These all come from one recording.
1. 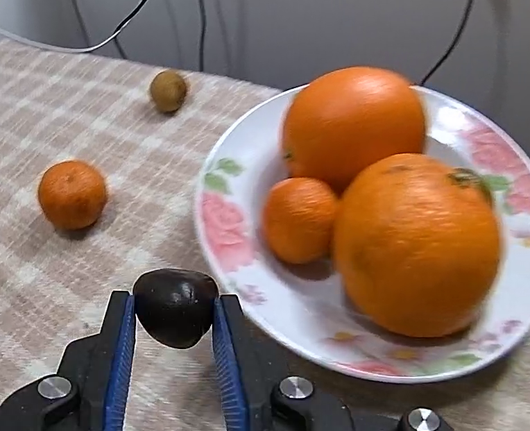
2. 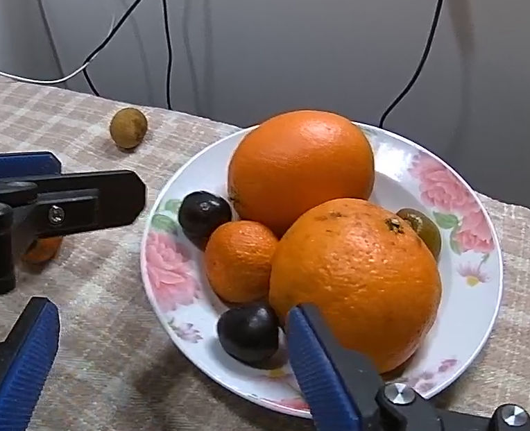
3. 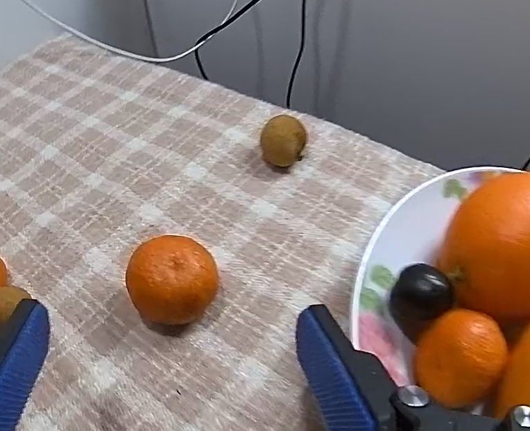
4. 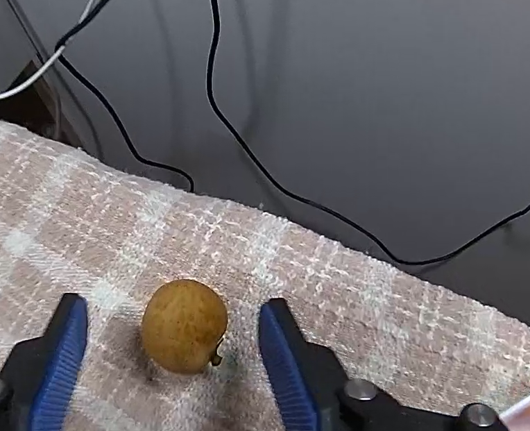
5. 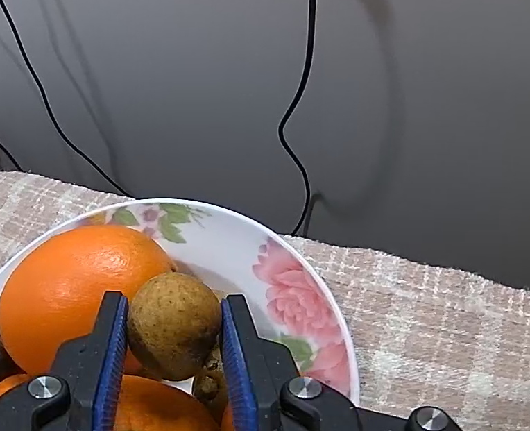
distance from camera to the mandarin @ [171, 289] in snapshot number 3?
Judging by eye, the mandarin @ [171, 289] in snapshot number 3 is 0.165 m from the camera.
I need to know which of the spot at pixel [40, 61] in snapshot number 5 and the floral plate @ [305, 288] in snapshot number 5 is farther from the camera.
Between the spot at pixel [40, 61] in snapshot number 5 and the floral plate @ [305, 288] in snapshot number 5, the greater distance from the camera belongs to the spot at pixel [40, 61] in snapshot number 5.
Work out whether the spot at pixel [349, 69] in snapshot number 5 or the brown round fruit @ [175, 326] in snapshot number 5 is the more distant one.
Checking the spot at pixel [349, 69] in snapshot number 5 against the brown round fruit @ [175, 326] in snapshot number 5, the farther from the camera turns out to be the spot at pixel [349, 69] in snapshot number 5.
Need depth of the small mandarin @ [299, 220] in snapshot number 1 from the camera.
The depth of the small mandarin @ [299, 220] in snapshot number 1 is 0.178 m.
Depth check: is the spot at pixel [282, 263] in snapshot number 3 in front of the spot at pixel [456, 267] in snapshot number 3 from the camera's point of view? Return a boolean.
False
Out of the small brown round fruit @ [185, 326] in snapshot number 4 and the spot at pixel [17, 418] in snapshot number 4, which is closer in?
Of the small brown round fruit @ [185, 326] in snapshot number 4 and the spot at pixel [17, 418] in snapshot number 4, nearest the camera position is the spot at pixel [17, 418] in snapshot number 4.
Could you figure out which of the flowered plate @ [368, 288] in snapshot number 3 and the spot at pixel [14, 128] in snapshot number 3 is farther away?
Comparing the flowered plate @ [368, 288] in snapshot number 3 with the spot at pixel [14, 128] in snapshot number 3, the object at greater depth is the spot at pixel [14, 128] in snapshot number 3.
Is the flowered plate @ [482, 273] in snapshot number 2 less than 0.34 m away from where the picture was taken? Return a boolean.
True
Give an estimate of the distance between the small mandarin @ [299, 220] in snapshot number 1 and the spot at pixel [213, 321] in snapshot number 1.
Measured in 3D, the distance from the small mandarin @ [299, 220] in snapshot number 1 to the spot at pixel [213, 321] in snapshot number 1 is 0.070 m.
